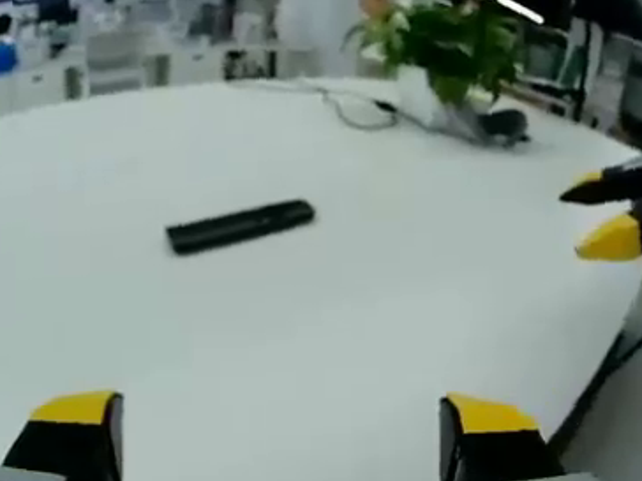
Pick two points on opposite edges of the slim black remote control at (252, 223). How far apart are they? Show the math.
True size ~ 15.0 cm
Opposite edges: (169, 243), (314, 210)
Size in pixels = sqrt((314 - 169)**2 + (243 - 210)**2) = 149 px
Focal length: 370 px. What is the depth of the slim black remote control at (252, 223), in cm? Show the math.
Distance = focal length * true size / size in pixels = 370 * 15.0 / 149 = 37.2 cm
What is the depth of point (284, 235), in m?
0.364
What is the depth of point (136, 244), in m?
0.335
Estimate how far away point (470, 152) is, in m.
0.653
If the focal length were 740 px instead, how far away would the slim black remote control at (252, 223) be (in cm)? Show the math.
Distance = focal length * true size / size in pixels = 740 * 15.0 / 149 = 74.5 cm
